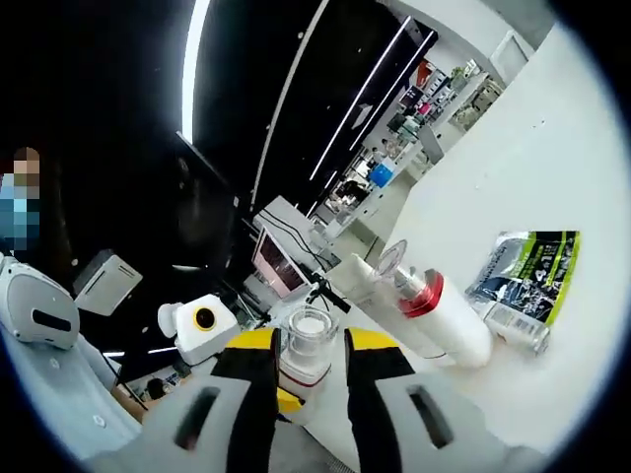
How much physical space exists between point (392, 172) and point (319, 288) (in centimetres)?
253.0

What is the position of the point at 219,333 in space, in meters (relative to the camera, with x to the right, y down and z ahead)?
(-0.102, 0.106, 0.191)

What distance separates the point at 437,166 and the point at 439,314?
3.250ft

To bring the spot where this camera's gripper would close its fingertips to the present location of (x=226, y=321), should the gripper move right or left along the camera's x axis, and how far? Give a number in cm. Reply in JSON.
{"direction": "left", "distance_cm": 10.9}

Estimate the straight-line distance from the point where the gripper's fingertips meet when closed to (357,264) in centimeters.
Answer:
5.5

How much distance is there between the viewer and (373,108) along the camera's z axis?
16.026 feet

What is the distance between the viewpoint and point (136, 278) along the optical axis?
202.9 cm

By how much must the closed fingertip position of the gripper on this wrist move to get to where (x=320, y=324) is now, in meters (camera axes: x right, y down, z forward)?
(-0.007, -0.009, -0.025)

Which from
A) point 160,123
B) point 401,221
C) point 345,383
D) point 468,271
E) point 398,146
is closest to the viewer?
point 468,271

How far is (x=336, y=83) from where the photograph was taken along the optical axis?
3053mm

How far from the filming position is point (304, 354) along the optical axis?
100 millimetres

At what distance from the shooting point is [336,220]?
396.1cm

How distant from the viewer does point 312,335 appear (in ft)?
0.315

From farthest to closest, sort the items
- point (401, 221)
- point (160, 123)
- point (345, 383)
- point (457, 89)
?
point (457, 89) → point (160, 123) → point (401, 221) → point (345, 383)

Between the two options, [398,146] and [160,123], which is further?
[398,146]

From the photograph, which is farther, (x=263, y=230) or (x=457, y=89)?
(x=457, y=89)

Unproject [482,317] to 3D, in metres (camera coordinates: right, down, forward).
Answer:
(0.204, 0.099, 0.174)

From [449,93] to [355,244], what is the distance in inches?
162.87

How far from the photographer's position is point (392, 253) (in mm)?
150

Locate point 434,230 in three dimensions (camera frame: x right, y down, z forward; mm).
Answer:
(314, -15, 476)

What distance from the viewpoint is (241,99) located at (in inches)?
78.95

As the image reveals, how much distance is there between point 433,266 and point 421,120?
4923 millimetres

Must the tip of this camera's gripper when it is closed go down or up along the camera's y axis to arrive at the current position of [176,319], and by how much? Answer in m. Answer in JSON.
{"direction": "down", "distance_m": 0.032}

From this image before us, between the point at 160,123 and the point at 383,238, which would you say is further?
the point at 383,238

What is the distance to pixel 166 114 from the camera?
1.297 meters

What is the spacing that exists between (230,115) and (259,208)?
2.883 meters

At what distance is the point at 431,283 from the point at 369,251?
3.781 meters
